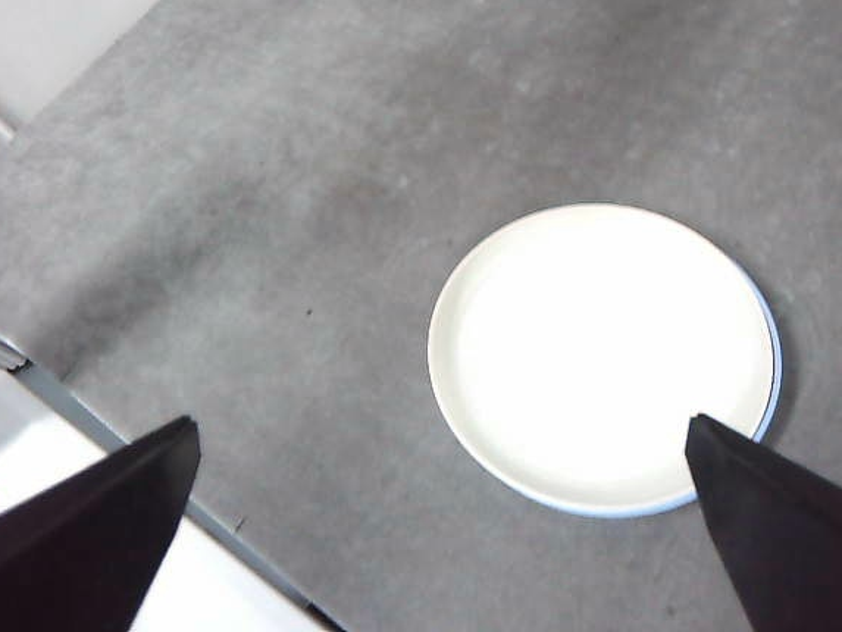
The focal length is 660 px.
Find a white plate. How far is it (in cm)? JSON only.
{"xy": [595, 324], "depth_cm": 43.5}
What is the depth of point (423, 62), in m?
0.612
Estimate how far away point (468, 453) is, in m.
0.417
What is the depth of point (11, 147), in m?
0.716
